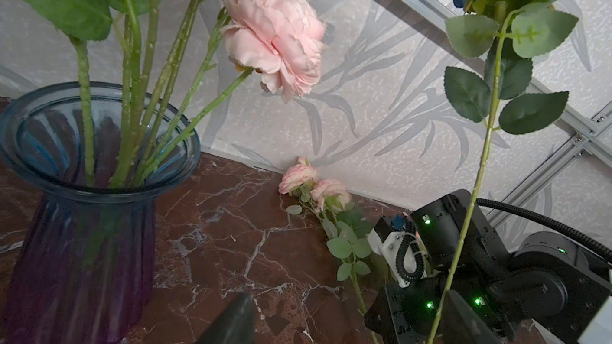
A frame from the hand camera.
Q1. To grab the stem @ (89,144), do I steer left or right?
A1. left

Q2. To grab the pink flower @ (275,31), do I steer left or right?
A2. left

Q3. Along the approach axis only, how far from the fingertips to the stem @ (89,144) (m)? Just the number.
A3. 0.126

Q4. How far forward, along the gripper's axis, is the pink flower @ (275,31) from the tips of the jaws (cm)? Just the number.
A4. 12.5

